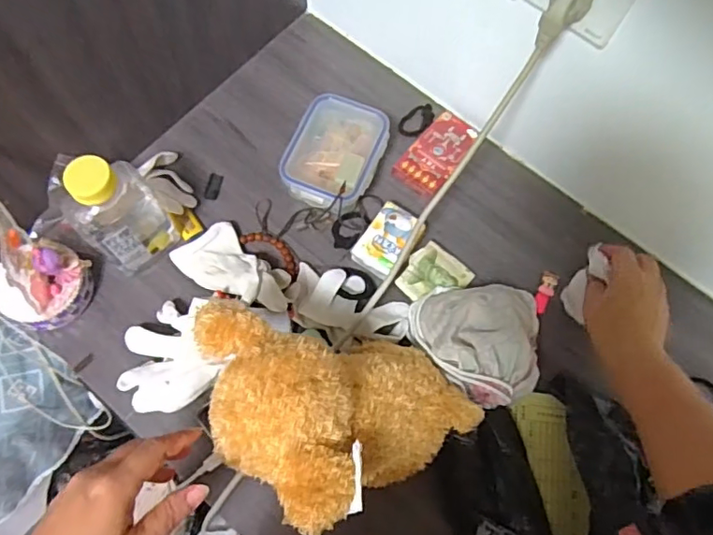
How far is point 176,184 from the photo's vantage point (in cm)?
63.2

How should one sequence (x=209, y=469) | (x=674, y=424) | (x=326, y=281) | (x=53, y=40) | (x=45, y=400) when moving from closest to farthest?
(x=674, y=424) → (x=53, y=40) → (x=209, y=469) → (x=326, y=281) → (x=45, y=400)

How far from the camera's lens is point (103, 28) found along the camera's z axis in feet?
1.650

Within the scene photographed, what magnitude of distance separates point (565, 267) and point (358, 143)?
0.273 meters

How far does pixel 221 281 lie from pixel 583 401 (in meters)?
0.383

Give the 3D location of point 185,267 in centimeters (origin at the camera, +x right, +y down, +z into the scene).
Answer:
(-18.6, 0.1, 60.6)

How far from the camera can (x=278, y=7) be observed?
702mm

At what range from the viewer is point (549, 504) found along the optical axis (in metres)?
0.529

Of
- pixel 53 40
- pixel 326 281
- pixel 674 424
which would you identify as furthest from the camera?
pixel 326 281

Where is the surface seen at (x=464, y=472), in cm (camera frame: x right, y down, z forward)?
(10.4, 19.8, 53.5)

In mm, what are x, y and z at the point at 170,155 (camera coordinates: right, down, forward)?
(-218, -131, 653)

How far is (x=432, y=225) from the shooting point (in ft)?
2.128

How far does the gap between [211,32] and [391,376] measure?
0.441m

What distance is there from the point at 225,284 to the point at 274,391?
237 mm

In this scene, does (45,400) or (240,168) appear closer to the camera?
(240,168)

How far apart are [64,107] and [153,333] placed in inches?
9.19

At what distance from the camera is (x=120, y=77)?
55.5 cm

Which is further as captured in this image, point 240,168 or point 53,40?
point 240,168

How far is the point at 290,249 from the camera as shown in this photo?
0.621m

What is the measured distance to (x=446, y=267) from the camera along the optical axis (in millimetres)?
614

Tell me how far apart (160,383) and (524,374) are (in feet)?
1.157

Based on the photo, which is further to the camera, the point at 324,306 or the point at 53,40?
the point at 324,306

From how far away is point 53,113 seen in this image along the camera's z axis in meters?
0.522
